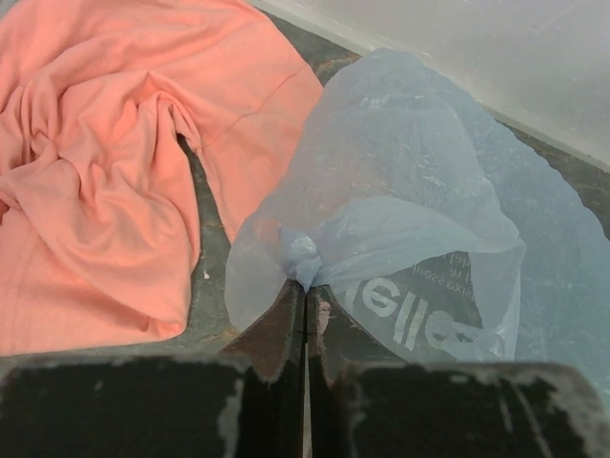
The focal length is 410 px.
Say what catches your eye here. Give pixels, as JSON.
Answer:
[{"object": "trash bag", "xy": [417, 211]}]

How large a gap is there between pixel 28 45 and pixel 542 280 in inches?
19.27

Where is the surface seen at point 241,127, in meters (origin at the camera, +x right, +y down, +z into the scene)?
(-0.063, -0.101, 0.410)

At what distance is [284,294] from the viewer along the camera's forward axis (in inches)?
4.63

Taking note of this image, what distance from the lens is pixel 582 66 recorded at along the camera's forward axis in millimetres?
492

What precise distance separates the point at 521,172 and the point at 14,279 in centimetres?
44.5

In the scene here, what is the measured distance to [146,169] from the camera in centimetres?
36.2

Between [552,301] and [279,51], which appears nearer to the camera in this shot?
[552,301]

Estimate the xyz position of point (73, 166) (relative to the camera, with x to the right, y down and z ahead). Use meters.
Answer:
(-0.184, -0.050, 0.330)

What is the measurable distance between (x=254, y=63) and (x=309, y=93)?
2.64 inches

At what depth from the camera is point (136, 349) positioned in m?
0.340

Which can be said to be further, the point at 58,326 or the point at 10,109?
the point at 10,109

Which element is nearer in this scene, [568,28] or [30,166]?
[30,166]

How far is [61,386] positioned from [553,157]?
66.4cm

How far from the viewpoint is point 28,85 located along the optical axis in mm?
348

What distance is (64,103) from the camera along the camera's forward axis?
36.1 cm

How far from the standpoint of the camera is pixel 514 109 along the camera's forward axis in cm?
57.1

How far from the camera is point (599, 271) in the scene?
369 millimetres
